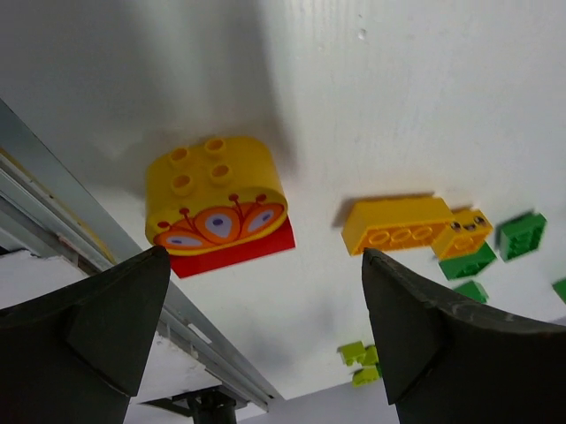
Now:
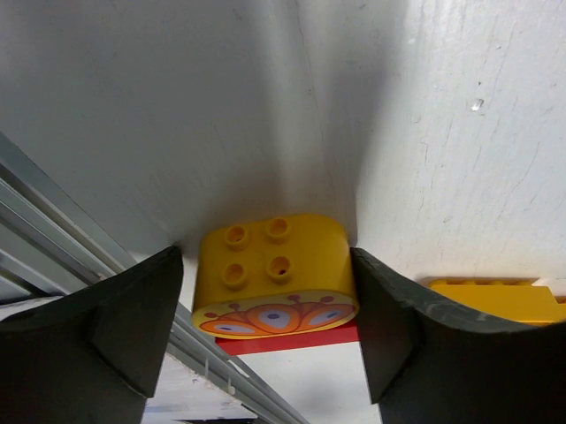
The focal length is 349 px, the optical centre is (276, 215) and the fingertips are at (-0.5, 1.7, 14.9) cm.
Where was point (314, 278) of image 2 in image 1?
[249, 178]
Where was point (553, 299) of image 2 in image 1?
[448, 210]
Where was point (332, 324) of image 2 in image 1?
[267, 229]
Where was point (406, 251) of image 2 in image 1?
[331, 172]
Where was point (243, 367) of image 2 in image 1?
[201, 325]
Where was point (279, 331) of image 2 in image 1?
[224, 241]
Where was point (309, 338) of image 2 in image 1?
[250, 249]
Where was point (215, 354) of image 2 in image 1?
[176, 318]
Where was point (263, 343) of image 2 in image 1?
[210, 258]
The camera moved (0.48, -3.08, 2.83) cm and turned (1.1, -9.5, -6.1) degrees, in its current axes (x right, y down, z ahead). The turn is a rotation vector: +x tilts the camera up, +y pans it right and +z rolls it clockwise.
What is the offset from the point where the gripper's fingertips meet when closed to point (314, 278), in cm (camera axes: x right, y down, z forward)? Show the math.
Match in image 1: (249, 178)
Lens distortion: small
Without the rotation = (249, 178) rotated by (-1.1, 9.5, 6.1) degrees = (311, 185)
Disparity in y = 185 - 278 = -93 px
Pixels from centre = 185 - 215 = -30 px
Depth = (focal length * move down - pixels from centre * move ahead) / disparity = (349 * (-3.08) - (-30) * 2.83) / (-93) = (-1074.92 - (-84.9)) / (-93) = -990.02 / (-93) = 10.6 cm
Right of the camera = (x - centre x) * depth / focal length = (314 - 276) * 10.6 / 349 = 1.2 cm
Down from the camera = (y - centre y) * depth / focal length = (278 - 215) * 10.6 / 349 = 1.9 cm
From the fingertips = (right, down, depth) - fingertips = (1.2, 1.9, 10.6) - (-0.5, 1.7, 14.9) = (1.7, 0.2, -4.3) cm
Between the fingers? no
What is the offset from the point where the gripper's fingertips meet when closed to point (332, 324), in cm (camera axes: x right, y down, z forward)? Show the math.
Match in image 1: (267, 229)
Lens distortion: small
Without the rotation = (267, 229) rotated by (-1.1, 9.5, 6.1) degrees = (323, 238)
Disparity in y = 238 - 324 = -86 px
Pixels from centre = 238 - 215 = 23 px
Depth = (focal length * move down - pixels from centre * move ahead) / disparity = (349 * (-3.08) - 23 * 2.83) / (-86) = (-1074.92 - 65.09) / (-86) = -1140.01 / (-86) = 13.3 cm
Right of the camera = (x - centre x) * depth / focal length = (332 - 276) * 13.3 / 349 = 2.1 cm
Down from the camera = (y - centre y) * depth / focal length = (324 - 215) * 13.3 / 349 = 4.2 cm
From the fingertips = (right, down, depth) - fingertips = (2.1, 4.2, 13.3) - (-0.5, 1.7, 14.9) = (2.6, 2.5, -1.6) cm
Between the fingers? maybe
